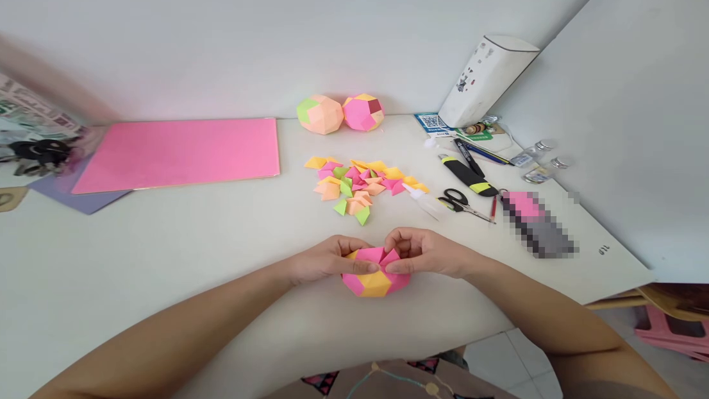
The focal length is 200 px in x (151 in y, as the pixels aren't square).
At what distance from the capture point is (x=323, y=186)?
370mm

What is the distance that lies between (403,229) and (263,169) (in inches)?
11.80

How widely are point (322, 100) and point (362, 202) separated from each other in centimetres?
27.1

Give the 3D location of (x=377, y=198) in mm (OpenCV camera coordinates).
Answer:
(43, -3, 374)

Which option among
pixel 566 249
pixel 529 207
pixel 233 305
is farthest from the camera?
pixel 529 207

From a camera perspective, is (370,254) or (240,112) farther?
(240,112)

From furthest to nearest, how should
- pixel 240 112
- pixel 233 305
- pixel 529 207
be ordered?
pixel 240 112 > pixel 529 207 > pixel 233 305

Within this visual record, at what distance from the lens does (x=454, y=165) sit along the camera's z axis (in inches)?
16.61

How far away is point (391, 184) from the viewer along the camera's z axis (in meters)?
0.376

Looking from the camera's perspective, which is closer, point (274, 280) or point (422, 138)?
point (274, 280)

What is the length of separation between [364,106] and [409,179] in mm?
213

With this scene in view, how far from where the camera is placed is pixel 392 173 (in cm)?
39.2

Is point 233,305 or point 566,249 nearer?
point 233,305

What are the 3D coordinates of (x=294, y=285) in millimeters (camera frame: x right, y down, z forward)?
(-74, 141, 268)

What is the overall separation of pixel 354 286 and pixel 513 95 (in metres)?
0.651

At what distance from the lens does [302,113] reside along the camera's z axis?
0.397m

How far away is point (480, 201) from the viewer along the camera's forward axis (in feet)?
1.246

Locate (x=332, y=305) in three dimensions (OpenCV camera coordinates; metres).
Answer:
(-0.027, 0.177, 0.269)

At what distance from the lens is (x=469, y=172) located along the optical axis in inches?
16.20

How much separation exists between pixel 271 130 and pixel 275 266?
1.219ft

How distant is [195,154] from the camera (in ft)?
1.422

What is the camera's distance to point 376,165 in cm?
40.3

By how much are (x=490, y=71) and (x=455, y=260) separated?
0.446 meters
